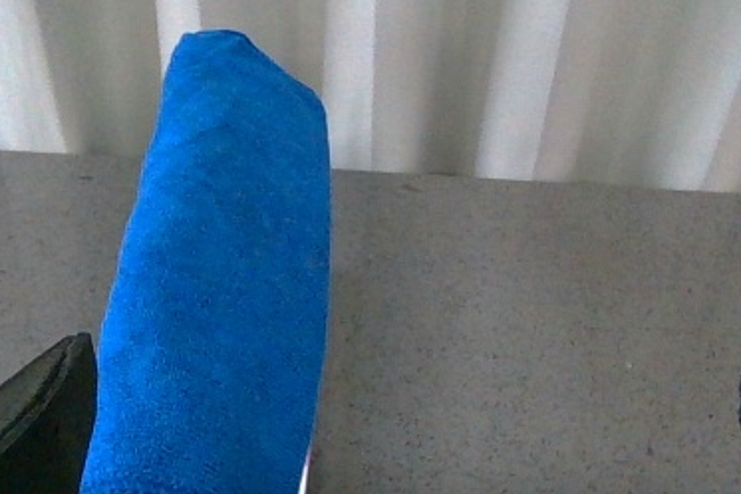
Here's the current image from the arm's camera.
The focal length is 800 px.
**Question:** Approach-axis distance from fingertips to the bright royal-blue microfibre towel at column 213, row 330, please.
**Answer:** 0.162 m

**Question:** Sideways distance, fingertips to the bright royal-blue microfibre towel?
**Answer:** 0.057 m to the left

